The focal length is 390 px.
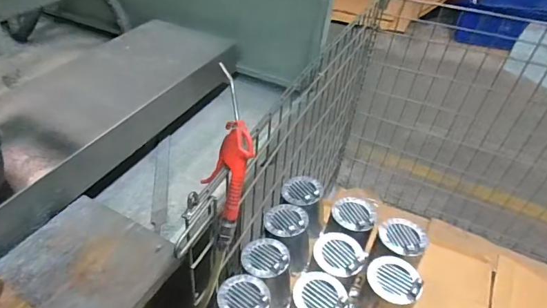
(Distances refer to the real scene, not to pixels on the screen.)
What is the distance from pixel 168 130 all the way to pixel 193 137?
0.056m

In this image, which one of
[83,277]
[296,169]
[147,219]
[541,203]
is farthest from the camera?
[541,203]

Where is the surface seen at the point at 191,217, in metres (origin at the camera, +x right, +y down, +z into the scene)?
(-0.100, 0.076, 0.461)

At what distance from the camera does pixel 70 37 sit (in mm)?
1171

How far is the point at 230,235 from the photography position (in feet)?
1.775

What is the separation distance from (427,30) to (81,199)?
1028 mm

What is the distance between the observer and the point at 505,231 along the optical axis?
144.3 centimetres

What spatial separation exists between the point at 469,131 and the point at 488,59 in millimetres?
238

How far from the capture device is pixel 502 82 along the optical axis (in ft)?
3.815

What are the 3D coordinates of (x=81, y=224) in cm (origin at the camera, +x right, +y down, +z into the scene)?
(-27.6, 10.1, 53.2)

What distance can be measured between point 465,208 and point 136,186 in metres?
1.216

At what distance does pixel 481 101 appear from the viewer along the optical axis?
1.215 meters

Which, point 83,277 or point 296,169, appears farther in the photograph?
point 296,169

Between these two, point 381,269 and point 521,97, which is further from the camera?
point 521,97

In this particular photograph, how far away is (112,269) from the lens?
490mm

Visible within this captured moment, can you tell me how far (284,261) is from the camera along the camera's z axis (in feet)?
2.246

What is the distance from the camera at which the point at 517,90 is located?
3.808ft

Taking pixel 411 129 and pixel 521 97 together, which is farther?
pixel 411 129

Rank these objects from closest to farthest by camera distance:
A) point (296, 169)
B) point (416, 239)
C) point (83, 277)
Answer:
point (83, 277)
point (416, 239)
point (296, 169)

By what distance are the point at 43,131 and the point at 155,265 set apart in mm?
301

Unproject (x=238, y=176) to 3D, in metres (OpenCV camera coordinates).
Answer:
(-0.048, 0.030, 0.514)

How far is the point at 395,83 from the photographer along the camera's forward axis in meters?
1.278

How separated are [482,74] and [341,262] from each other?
779 millimetres
